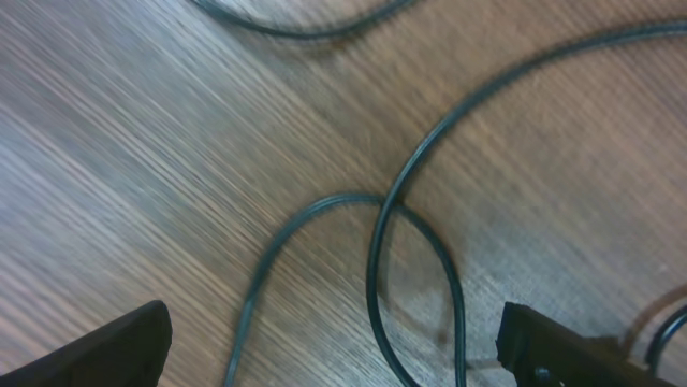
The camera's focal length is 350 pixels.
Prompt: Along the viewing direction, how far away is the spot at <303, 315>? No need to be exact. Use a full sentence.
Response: The camera is separated from the spot at <303, 315> by 12 cm.

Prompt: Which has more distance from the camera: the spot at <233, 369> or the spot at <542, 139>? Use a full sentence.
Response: Between the spot at <542, 139> and the spot at <233, 369>, the more distant from the lens is the spot at <233, 369>.

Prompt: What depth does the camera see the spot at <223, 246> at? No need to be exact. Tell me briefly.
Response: The spot at <223, 246> is at a depth of 12 cm.

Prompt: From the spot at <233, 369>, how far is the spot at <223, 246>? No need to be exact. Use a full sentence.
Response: distance from the spot at <233, 369> to the spot at <223, 246> is roughly 5 cm

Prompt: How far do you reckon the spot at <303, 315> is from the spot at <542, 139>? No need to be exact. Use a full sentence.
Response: The actual distance between the spot at <303, 315> and the spot at <542, 139> is close to 10 cm.

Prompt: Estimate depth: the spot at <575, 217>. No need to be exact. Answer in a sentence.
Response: The camera's distance to the spot at <575, 217> comes out to 11 cm.

